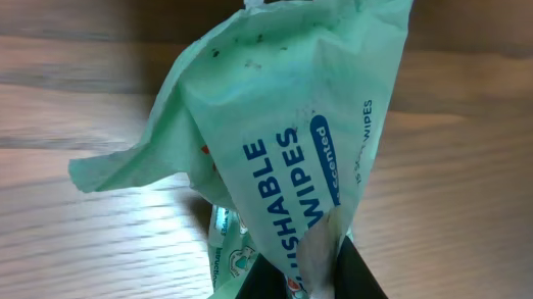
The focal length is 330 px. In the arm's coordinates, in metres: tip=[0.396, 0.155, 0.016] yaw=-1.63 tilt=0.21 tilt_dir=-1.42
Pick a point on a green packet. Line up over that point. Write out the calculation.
Green packet: at (271, 106)
Going straight down, the gripper lands at: (286, 216)
Offset right in the image ≈ -0.008 m
Offset up in the image ≈ 0.049 m
Image right, in the arm's axes = (cos(yaw), sin(yaw)) = (cos(-1.63), sin(-1.63)) = (-0.059, -0.998)
Image up, in the arm's axes = (-sin(yaw), cos(yaw)) = (0.998, -0.059)
Move = offset right · image right + offset up · image up = -0.008 · (-0.059, -0.998) + 0.049 · (0.998, -0.059) = (0.049, 0.005) m
Goal = tip + move = (0.396, 0.155) + (0.049, 0.005) = (0.445, 0.160) m
Distance to move = √(0.049² + 0.005²) = 0.049 m
Lined up before the move (within 0.02 m)? 0.049 ≥ 0.02, so no
